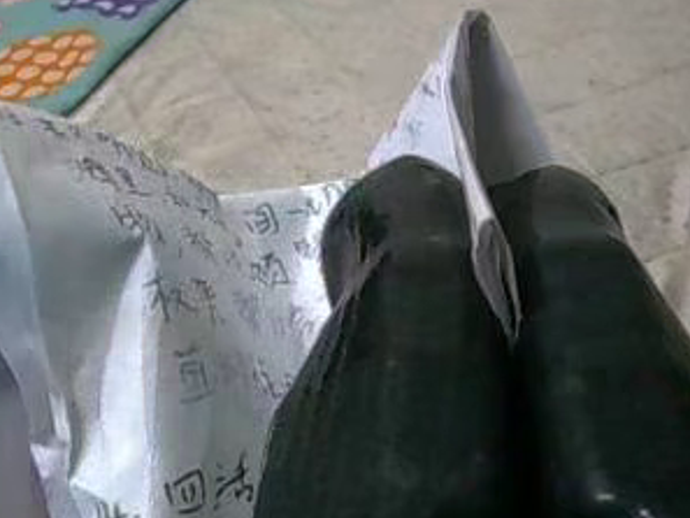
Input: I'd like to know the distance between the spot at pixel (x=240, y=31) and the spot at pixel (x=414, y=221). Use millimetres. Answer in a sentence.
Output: The spot at pixel (x=240, y=31) and the spot at pixel (x=414, y=221) are 890 mm apart.
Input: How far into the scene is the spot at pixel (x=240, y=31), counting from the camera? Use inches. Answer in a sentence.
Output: Looking through the camera, the spot at pixel (x=240, y=31) is about 37 in away.
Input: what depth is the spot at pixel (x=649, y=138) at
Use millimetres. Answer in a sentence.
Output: From the viewpoint of this photo, the spot at pixel (x=649, y=138) is 726 mm away.
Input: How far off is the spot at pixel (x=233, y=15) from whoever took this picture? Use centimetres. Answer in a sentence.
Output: From the viewpoint of this photo, the spot at pixel (x=233, y=15) is 97 cm away.
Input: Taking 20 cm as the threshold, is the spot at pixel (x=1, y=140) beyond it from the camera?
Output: no
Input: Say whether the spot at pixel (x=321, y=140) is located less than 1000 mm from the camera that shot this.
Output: yes
